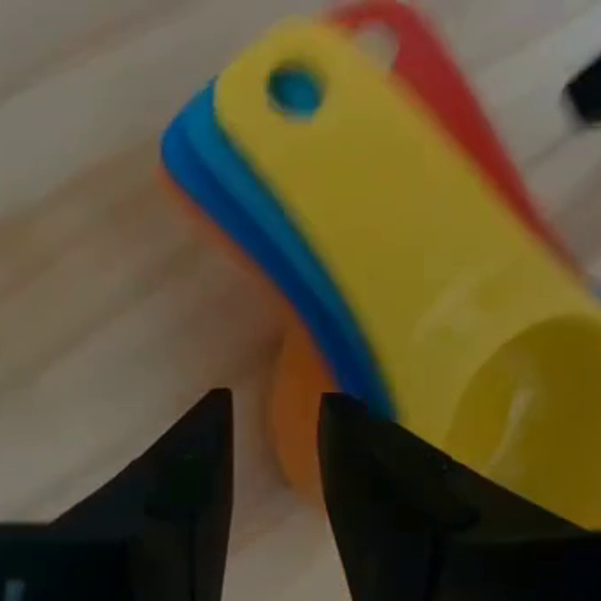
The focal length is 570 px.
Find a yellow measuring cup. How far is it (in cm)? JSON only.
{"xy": [526, 377], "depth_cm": 13.7}
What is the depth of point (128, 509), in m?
0.062
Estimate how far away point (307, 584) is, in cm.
18.4
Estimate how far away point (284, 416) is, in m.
0.169
